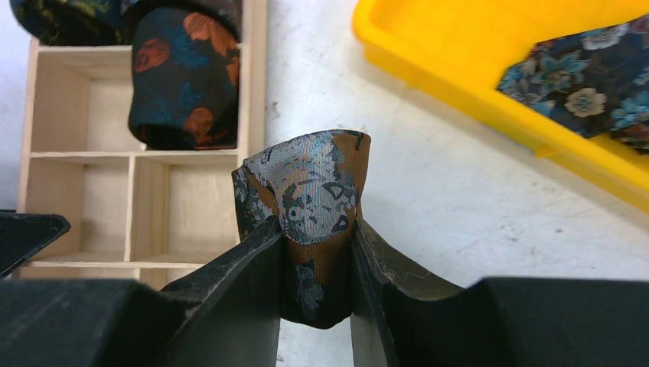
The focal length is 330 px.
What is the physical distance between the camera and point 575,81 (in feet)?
0.846

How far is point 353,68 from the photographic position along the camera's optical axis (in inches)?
11.47

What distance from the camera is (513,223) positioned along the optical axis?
0.933 feet

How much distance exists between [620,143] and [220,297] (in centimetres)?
35.3

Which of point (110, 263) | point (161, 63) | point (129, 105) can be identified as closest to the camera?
point (161, 63)

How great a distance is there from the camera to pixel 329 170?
0.118m

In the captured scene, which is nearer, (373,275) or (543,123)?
(373,275)

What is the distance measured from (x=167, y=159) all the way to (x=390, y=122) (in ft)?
0.596

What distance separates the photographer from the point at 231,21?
21.1 centimetres

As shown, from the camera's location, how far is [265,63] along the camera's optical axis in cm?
26.8

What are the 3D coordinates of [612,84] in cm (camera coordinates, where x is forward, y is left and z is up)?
(24.5, -21.7, 7.4)

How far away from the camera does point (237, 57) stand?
8.90 inches

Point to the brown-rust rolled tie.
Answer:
(314, 192)

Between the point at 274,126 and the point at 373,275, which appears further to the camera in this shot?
the point at 274,126

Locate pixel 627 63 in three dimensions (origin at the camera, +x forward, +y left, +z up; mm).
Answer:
(237, -220, 86)

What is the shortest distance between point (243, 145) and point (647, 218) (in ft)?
1.143

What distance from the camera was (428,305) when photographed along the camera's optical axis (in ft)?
0.141

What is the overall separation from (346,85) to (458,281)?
0.635ft
